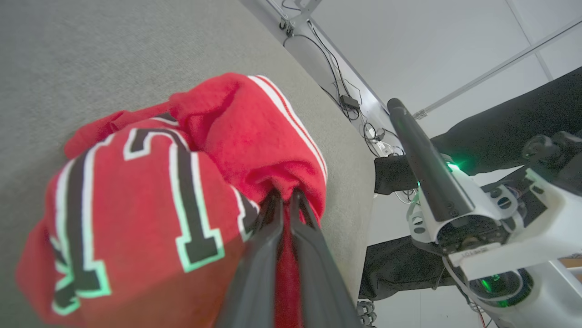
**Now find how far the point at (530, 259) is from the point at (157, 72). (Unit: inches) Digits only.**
14.2

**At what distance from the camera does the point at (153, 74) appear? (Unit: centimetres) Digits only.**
23.4

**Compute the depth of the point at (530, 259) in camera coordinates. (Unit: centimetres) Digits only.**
14.3

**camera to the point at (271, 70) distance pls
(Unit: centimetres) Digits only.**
38.2

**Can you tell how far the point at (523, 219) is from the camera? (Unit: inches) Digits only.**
6.5

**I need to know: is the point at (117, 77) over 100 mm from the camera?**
Yep.

